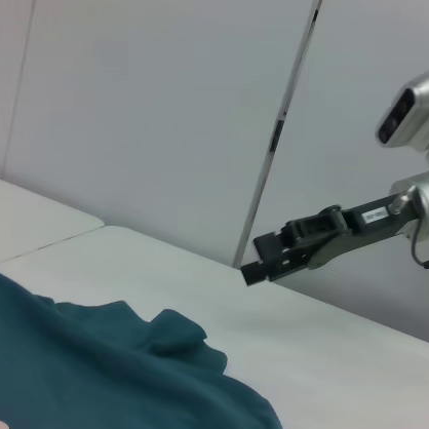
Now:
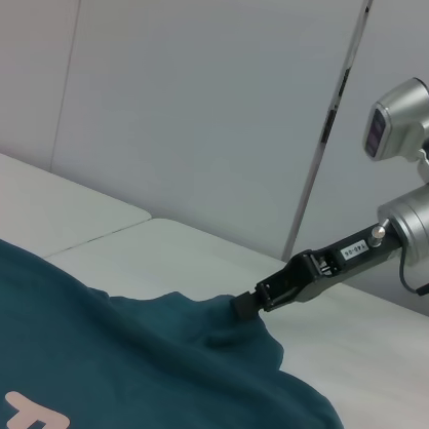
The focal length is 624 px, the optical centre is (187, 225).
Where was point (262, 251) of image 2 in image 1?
[213, 259]
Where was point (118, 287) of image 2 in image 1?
[65, 294]
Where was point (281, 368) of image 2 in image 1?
[224, 373]
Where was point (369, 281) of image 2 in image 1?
[316, 287]
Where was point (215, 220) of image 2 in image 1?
[167, 227]
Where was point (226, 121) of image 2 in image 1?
[177, 130]
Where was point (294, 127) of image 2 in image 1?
[243, 137]
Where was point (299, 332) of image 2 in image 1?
[245, 336]
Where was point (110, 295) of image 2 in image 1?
[55, 301]
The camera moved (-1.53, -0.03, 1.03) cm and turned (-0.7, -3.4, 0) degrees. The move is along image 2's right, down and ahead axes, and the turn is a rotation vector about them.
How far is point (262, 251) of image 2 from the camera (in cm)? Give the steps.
Match in image 1: (213, 259)
Lens distortion: small
Without the rotation = (213, 259) rotated by (0.7, 3.4, 0) degrees = (250, 251)
Shift in x = 250 − 262 = -12 px
Pixels from centre = 250 − 187 = 63 px
Depth = (focal length × move right − pixels from centre × move ahead) / shift = (624 × (-1.53) − 63 × 1.03) / (-12) = (-954.72 − 64.89) / (-12) = -1019.61 / (-12) = 85.0 cm
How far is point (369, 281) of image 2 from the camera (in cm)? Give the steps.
Match in image 1: (316, 287)
Lens distortion: small
Without the rotation = (316, 287) rotated by (0.7, 3.4, 0) degrees = (355, 280)
Shift in x = 355 − 369 = -14 px
Pixels from centre = 355 − 187 = 168 px
Depth = (focal length × move right − pixels from centre × move ahead) / shift = (624 × (-1.53) − 168 × 1.03) / (-14) = (-954.72 − 173.04) / (-14) = -1127.76 / (-14) = 80.6 cm
